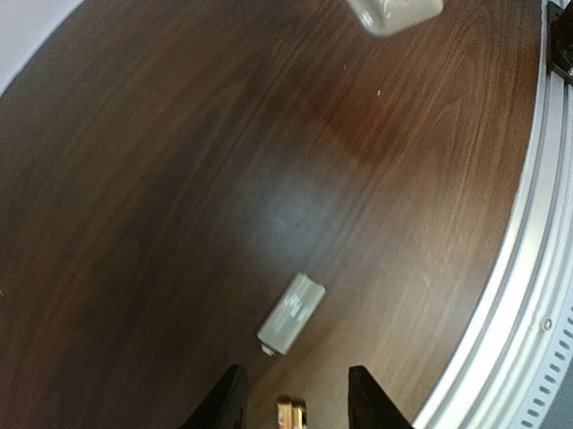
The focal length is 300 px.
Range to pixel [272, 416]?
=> It's roughly 19.4cm from the lens.
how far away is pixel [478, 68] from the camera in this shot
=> Depth: 25.0cm.
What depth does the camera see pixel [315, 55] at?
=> Estimated at 26.2cm.
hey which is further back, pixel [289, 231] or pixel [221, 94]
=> That would be pixel [221, 94].
